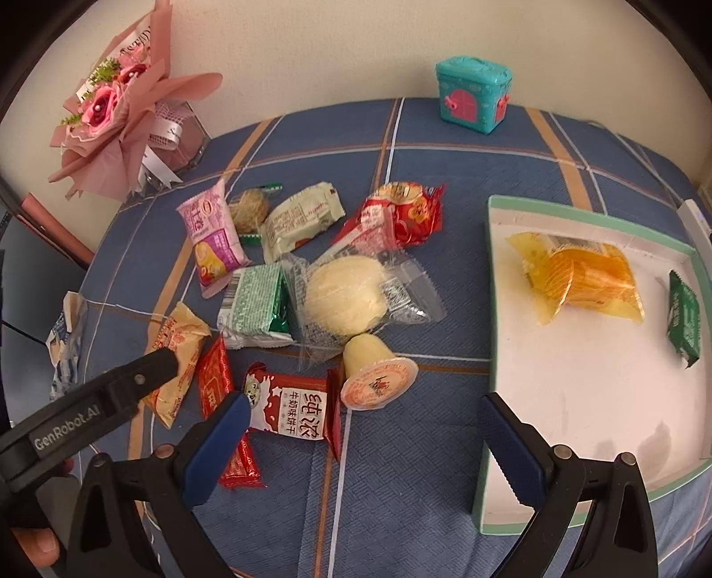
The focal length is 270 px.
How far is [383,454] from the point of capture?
0.16 metres

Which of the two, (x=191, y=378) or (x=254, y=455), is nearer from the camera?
(x=254, y=455)

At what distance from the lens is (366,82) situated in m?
0.30

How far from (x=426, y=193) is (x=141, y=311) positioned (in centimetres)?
33.5

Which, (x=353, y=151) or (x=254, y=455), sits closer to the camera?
(x=254, y=455)

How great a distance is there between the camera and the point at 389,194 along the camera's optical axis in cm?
18.3

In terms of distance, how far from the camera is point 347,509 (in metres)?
0.15

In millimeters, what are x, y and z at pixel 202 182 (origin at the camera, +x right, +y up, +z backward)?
(-241, 199, -330)

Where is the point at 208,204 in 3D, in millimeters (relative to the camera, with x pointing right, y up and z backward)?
(-139, 100, -209)

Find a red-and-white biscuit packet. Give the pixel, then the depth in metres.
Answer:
(289, 411), 0.157 metres

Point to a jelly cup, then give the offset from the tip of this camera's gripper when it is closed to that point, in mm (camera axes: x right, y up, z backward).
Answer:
(374,376), offset (6, 3, -15)

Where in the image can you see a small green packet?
(685, 318)

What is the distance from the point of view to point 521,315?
16.9 cm

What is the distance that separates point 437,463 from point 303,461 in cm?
8.9

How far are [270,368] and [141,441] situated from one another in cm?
18.3

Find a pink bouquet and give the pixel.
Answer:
[120,107]

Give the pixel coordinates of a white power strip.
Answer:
(699, 222)

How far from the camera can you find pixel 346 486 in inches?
6.02

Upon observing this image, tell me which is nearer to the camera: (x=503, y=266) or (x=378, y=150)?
(x=503, y=266)

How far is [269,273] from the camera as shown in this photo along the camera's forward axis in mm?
199

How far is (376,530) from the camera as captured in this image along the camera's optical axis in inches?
5.39

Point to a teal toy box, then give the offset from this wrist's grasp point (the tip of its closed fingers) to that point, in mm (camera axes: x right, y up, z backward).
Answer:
(472, 94), offset (121, 277, -80)

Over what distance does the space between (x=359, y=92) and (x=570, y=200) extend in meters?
0.33
